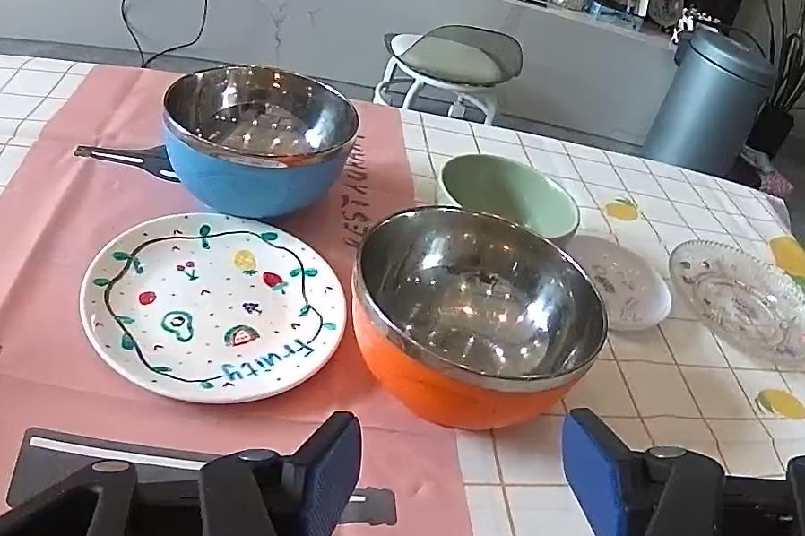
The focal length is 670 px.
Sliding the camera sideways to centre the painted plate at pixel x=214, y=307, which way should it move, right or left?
Left.
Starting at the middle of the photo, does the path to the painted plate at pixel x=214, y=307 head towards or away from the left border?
Towards.
